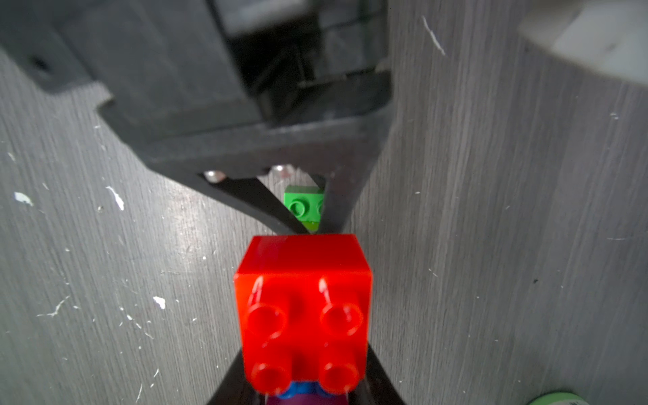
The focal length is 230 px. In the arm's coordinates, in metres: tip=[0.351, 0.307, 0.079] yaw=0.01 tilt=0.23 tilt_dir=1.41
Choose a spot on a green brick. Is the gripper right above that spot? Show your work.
Green brick: at (302, 197)
Spot straight below the gripper: (312, 257)
Gap right in the image ≈ -0.006 m
Gap up in the image ≈ 0.044 m
Image right, in the arm's axes = (cos(yaw), sin(yaw)) = (cos(0.01), sin(0.01)) = (1.000, 0.010)
Image up, in the arm's axes = (-sin(yaw), cos(yaw)) = (-0.010, 1.000)
Move = gap right × image right + gap up × image up = -0.006 × (1.000, 0.010) + 0.044 × (-0.010, 1.000) = (-0.006, 0.044) m
Target = tip + move = (0.351, 0.307) + (-0.006, 0.044) = (0.345, 0.351) m
Length of the move = √((-0.006)² + 0.044²) = 0.044 m
Lined up (within 0.02 m)? 0.044 ≥ 0.02, so no
